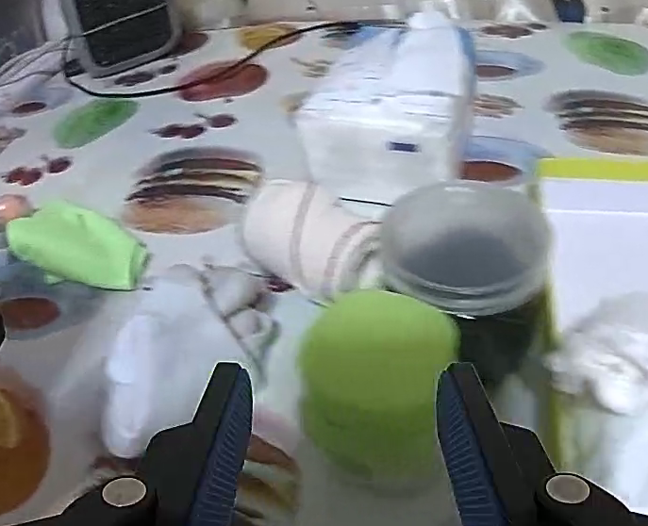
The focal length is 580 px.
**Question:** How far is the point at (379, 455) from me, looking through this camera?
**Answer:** around 17.9cm

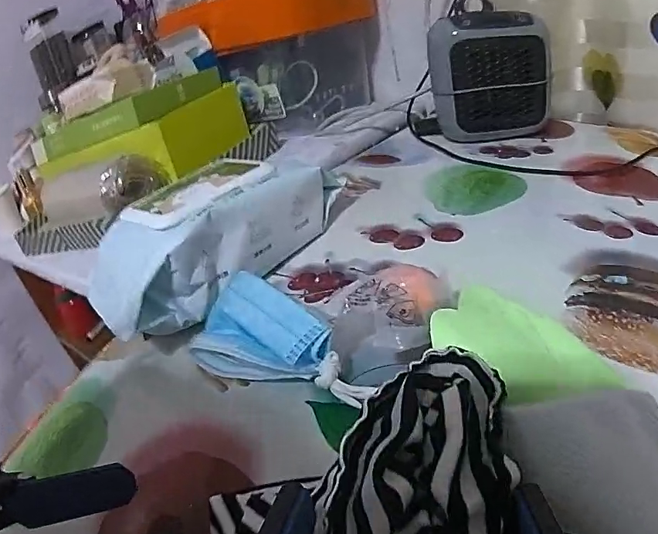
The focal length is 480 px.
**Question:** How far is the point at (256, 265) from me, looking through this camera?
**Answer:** around 29.2cm

